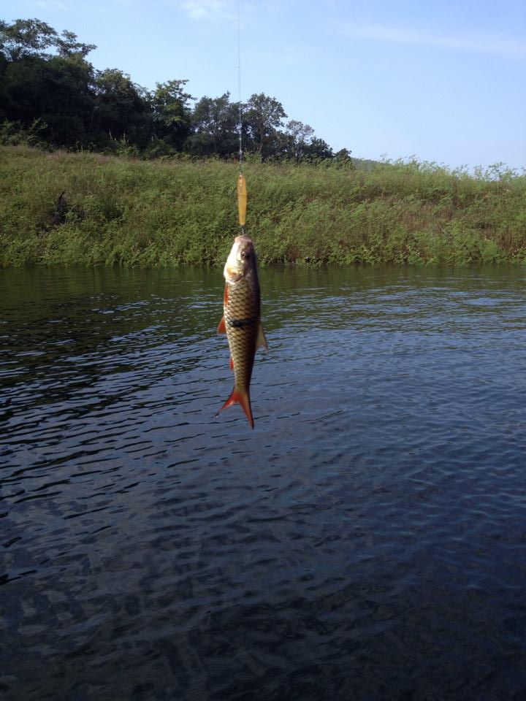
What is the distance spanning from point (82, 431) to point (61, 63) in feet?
233

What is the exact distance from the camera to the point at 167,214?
1533 inches

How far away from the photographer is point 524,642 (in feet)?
16.9

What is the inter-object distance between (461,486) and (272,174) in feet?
135

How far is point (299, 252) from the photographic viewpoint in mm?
36969

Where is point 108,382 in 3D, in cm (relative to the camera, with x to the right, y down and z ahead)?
(-330, 68, 1281)

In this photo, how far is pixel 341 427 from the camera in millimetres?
9875

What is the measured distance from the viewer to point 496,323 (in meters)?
18.6

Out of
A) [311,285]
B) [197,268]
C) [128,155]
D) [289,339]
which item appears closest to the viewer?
[289,339]

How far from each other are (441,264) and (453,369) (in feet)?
82.3

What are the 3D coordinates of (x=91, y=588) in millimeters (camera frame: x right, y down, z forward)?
(-1694, 2359, 5930)

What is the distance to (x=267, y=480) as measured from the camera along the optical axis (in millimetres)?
8055

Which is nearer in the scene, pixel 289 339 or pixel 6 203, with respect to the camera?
pixel 289 339

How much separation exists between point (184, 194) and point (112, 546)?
124ft

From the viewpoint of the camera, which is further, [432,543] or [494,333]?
[494,333]

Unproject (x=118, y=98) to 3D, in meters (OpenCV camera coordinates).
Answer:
(-17.69, -30.95, 73.50)

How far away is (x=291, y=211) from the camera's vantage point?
40250 millimetres

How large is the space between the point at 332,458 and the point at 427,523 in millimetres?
2027

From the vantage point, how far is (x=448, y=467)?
8.39 m

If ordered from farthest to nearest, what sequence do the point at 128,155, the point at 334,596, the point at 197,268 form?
the point at 128,155
the point at 197,268
the point at 334,596

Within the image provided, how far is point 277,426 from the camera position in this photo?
32.9ft

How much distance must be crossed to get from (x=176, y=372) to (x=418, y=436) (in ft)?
19.9

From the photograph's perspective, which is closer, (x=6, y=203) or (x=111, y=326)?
(x=111, y=326)
